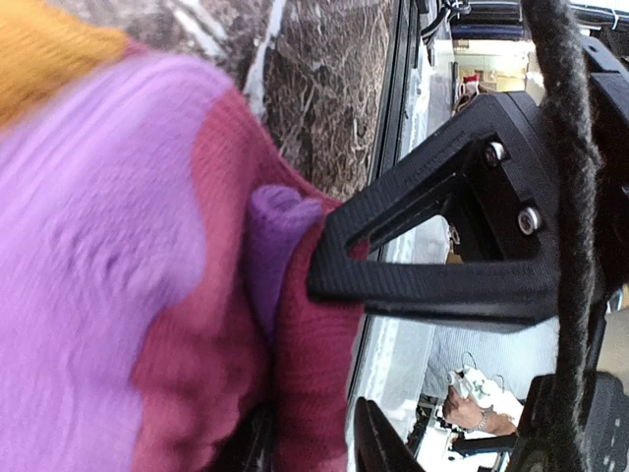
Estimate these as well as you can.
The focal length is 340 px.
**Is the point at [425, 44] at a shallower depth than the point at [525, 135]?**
No.

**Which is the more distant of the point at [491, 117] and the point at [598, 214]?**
The point at [491, 117].

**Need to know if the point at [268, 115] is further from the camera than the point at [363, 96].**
No.

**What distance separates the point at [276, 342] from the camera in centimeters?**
8.0 cm.

